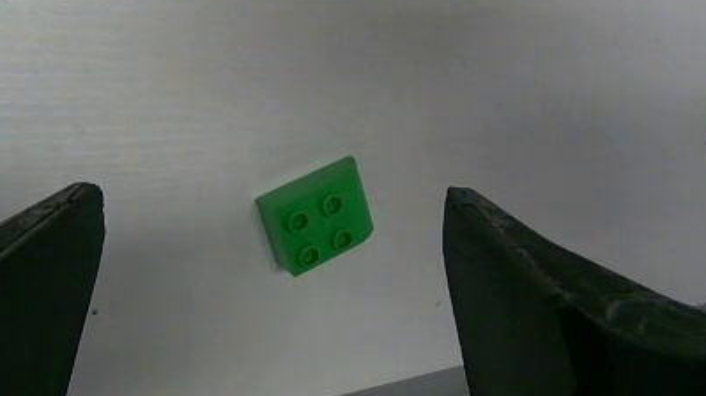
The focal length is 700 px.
Input: In this picture, how far from the camera is the bright green lego @ (317, 218)? A rough figure will do. Tell me briefly.
Output: It's about 28 cm away.
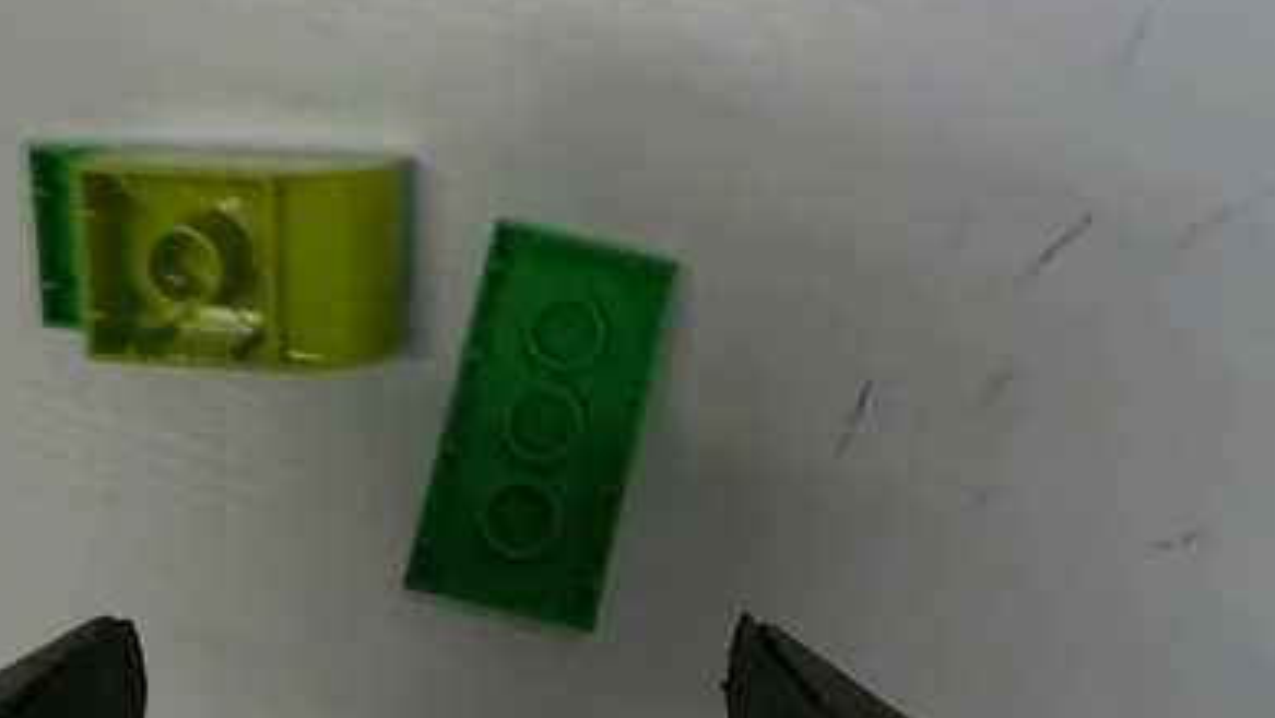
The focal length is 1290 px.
Input: In this picture, how far from the camera is the green lego @ (542, 421)? A rough figure will do. Tell me briefly.
Output: It's about 21 cm away.
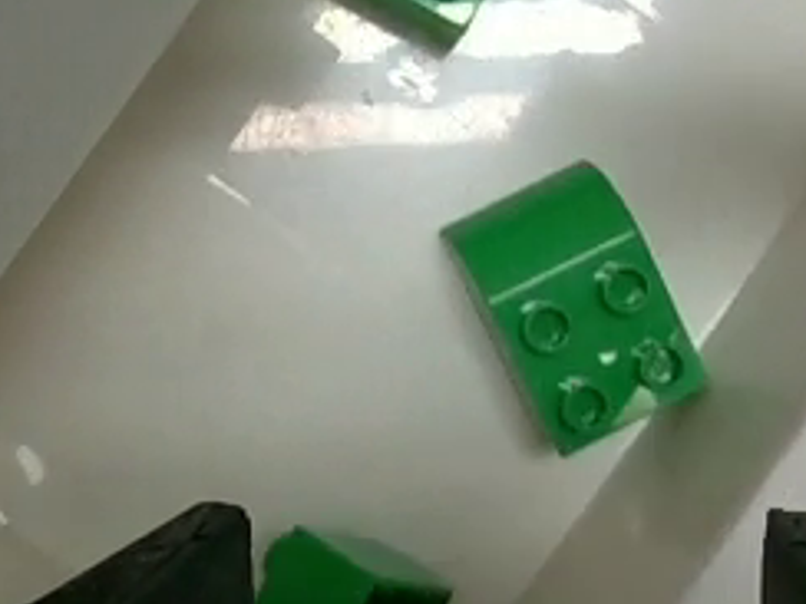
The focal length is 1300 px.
Input: In this picture, how far from the camera is the green lego @ (559, 265)? A rough figure will do. Tell me briefly.
Output: It's about 24 cm away.
